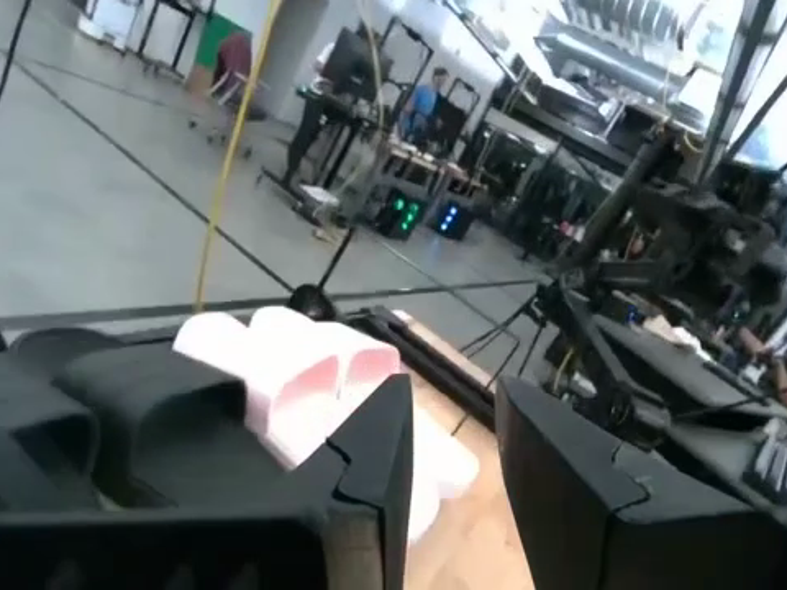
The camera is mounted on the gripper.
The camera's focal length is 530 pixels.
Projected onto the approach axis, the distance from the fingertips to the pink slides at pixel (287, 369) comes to 0.24 metres.
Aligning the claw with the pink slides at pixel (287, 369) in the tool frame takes 0.10 metres left and 0.12 metres down.
